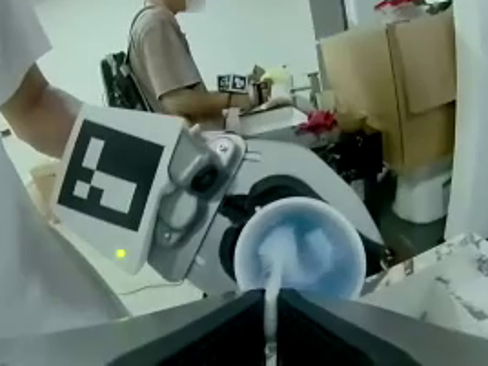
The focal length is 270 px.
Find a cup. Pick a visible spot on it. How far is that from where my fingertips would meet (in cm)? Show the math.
Where the fingertips would meet: at (259, 286), depth ~ 10.7 cm
Cup: at (305, 244), depth ~ 16.9 cm
Forward = object depth - fingertip depth = 16.9 - 10.7 = 6.2 cm
Right of the fingertips ~ 2.5 cm
Down from the fingertips ~ 0.2 cm
Straight-line distance = sqrt(forward**2 + right**2 + down**2) = sqrt(6.2**2 + 2.5**2 + 0.2**2) = 6.7 cm
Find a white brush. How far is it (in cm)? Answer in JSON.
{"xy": [272, 319], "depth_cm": 10.2}
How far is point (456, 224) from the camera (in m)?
0.863
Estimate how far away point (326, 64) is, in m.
1.137
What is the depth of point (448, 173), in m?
1.127
